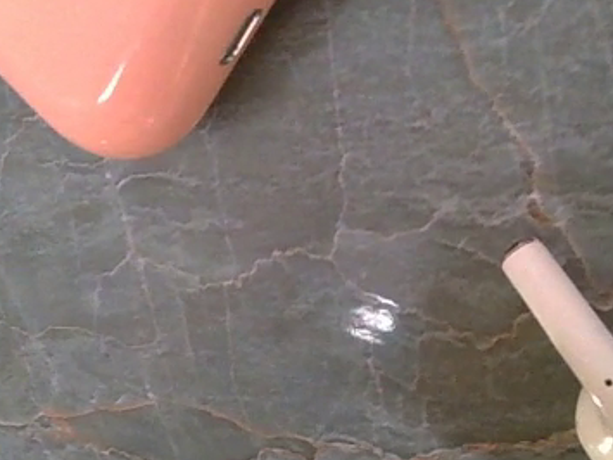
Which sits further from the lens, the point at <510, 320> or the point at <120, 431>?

point at <120, 431>

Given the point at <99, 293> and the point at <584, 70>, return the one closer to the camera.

point at <584, 70>

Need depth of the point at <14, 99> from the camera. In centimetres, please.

12.6

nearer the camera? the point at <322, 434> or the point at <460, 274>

point at <460, 274>

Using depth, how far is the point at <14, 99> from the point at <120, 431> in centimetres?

7.0

